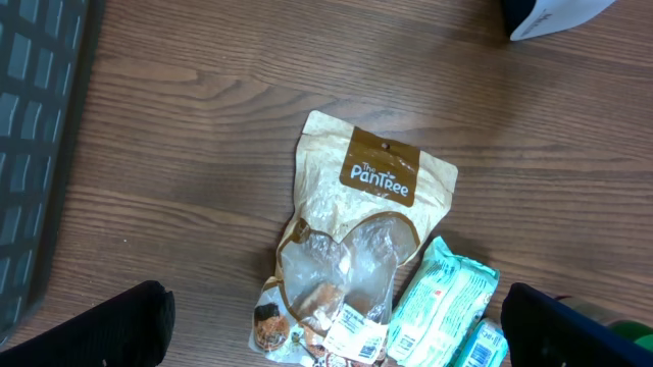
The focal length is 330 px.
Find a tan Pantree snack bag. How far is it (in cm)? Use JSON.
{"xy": [374, 187], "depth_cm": 28.5}
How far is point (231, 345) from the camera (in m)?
0.310
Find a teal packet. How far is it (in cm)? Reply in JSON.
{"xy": [445, 299], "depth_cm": 30.2}
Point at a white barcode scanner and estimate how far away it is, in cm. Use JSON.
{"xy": [536, 18], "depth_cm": 29.1}
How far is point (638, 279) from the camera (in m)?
0.347
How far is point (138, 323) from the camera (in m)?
0.080
